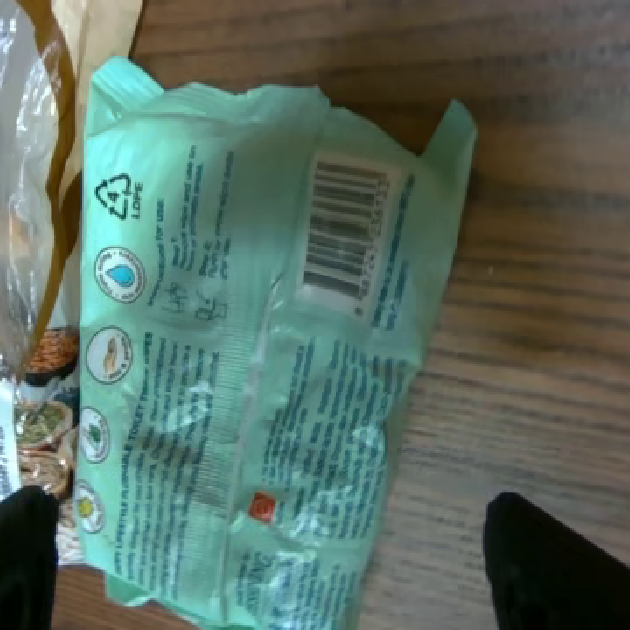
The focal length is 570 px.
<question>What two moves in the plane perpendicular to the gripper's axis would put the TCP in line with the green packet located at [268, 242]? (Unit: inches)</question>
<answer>Left: 0.1 inches; up: 1.5 inches.</answer>
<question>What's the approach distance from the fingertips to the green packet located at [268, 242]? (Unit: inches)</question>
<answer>~1.3 inches.</answer>
